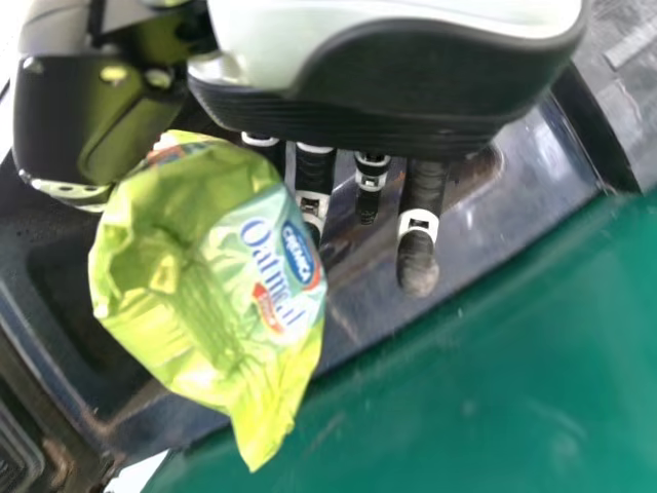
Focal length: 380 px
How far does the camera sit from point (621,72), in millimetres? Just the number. 116
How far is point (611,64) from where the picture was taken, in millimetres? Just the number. 116
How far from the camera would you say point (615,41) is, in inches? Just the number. 4.4
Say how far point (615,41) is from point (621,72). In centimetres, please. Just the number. 1.3
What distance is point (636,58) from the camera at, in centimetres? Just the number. 11.3
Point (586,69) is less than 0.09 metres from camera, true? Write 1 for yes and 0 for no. 0
